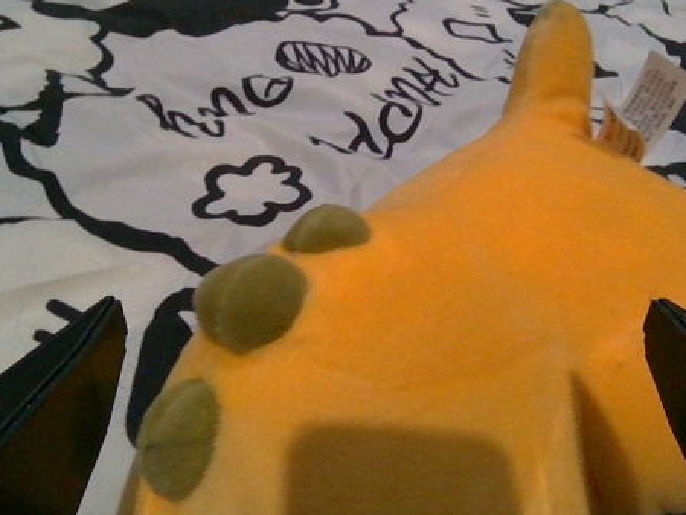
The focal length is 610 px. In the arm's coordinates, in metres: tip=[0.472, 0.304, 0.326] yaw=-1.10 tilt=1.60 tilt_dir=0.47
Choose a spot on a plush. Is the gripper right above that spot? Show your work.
Plush: pixel (485, 317)
Going straight down, the gripper lands at: (358, 406)
Error right in the picture ≈ 0.029 m
Error up in the picture ≈ 0.027 m
Picture right, in the arm's axes = (cos(yaw), sin(yaw)) = (cos(-1.10), sin(-1.10)) = (0.454, -0.891)
Picture up, in the arm's axes = (-sin(yaw), cos(yaw)) = (0.891, 0.454)
Move = error right × picture right + error up × picture up = 0.029 × (0.454, -0.891) + 0.027 × (0.891, 0.454) = (0.037, -0.014) m
Target = tip + move = (0.472, 0.304) + (0.037, -0.014) = (0.509, 0.290) m
Length of the move = √(0.037² + (-0.014)²) = 0.040 m
Lined up (within 0.02 m)? 0.040 ≥ 0.02, so no
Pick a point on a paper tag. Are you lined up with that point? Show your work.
Paper tag: pixel (650, 105)
Going straight down, the gripper lands at: (358, 406)
Error right in the picture ≈ 0.113 m
Error up in the picture ≈ 0.136 m
Picture right, in the arm's axes = (cos(yaw), sin(yaw)) = (cos(-1.10), sin(-1.10)) = (0.454, -0.891)
Picture up, in the arm's axes = (-sin(yaw), cos(yaw)) = (0.891, 0.454)
Move = error right × picture right + error up × picture up = 0.113 × (0.454, -0.891) + 0.136 × (0.891, 0.454) = (0.172, -0.039) m
Target = tip + move = (0.472, 0.304) + (0.172, -0.039) = (0.644, 0.265) m
Length of the move = √(0.172² + (-0.039)²) = 0.176 m
Lined up (within 0.02 m)? 0.176 ≥ 0.02, so no
